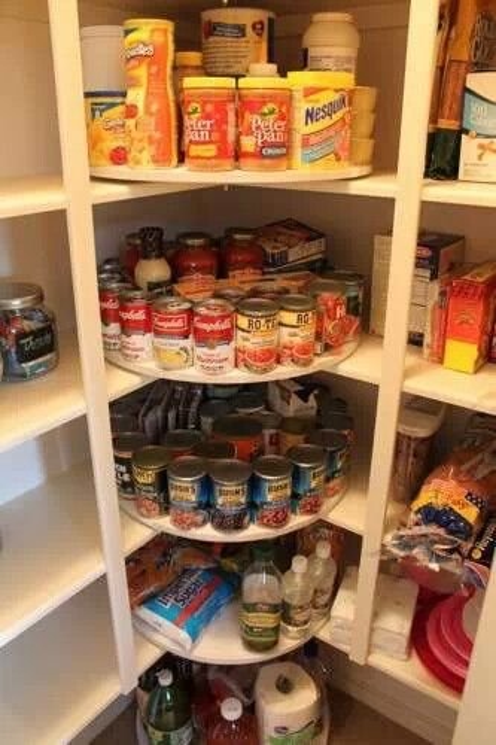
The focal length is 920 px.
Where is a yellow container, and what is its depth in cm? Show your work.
Pixel: (320, 119)
Edge pixels: (320, 72), (320, 169)
Size in pixels = 169 - 72 = 97 px
True size: about 15.0 cm
Depth = focal length * true size / size in pixels = 920 * 15.0 / 97 = 142.3 cm
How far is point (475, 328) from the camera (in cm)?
151.7
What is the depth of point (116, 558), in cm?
166.0
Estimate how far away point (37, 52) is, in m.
1.605
